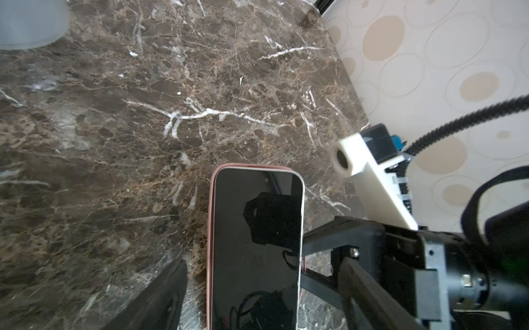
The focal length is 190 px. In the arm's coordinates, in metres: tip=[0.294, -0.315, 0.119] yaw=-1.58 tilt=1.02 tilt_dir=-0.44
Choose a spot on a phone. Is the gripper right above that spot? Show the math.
Phone: at (258, 242)
Where the gripper would land: (215, 267)
Offset right in the image ≈ 0.023 m
Offset up in the image ≈ 0.015 m
Image right, in the arm's axes = (cos(yaw), sin(yaw)) = (cos(-1.58), sin(-1.58)) = (-0.009, -1.000)
Image up, in the arm's axes = (-sin(yaw), cos(yaw)) = (1.000, -0.009)
Move = offset right · image right + offset up · image up = 0.023 · (-0.009, -1.000) + 0.015 · (1.000, -0.009) = (0.015, -0.023) m
Target = tip + move = (0.294, -0.315) + (0.015, -0.023) = (0.309, -0.338) m
Length of the move = √(0.015² + (-0.023)²) = 0.027 m
Lined up (within 0.02 m)? 0.027 ≥ 0.02, so no
